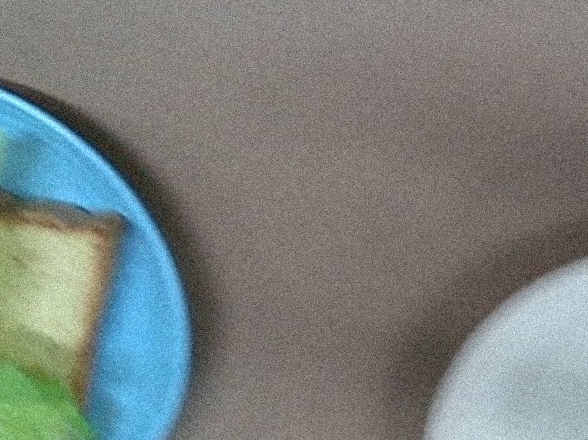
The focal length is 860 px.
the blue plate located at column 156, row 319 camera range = 35.6 centimeters
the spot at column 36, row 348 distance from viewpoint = 36.1 centimeters
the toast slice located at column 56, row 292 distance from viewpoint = 35.2 centimeters
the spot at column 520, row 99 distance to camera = 31.8 centimeters
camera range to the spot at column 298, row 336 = 36.6 centimeters
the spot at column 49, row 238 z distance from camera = 34.5 centimeters
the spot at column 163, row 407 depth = 36.1 centimeters
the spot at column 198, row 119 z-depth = 34.2 centimeters
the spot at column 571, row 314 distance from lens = 32.8 centimeters
